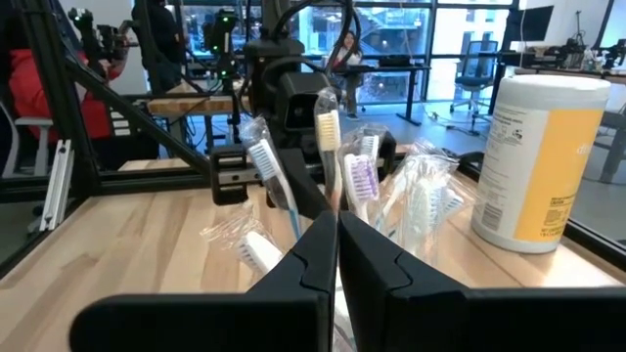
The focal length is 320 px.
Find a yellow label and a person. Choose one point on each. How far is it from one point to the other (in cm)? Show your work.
Yellow label: at (548, 161), depth: about 35.9 cm
Person: at (30, 108), depth: about 165.2 cm
Gap in the image plane: about 177.0 cm
Depth gap = 165.2 - 35.9 = 129.3 cm
Straight-line distance = sqrt(gap in the image plane^2 + depth gap^2) = sqrt(177.0^2 + 129.3^2) = 219.2 cm
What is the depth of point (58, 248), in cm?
42.5
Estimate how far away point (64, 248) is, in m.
0.42
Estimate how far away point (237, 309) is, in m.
0.04
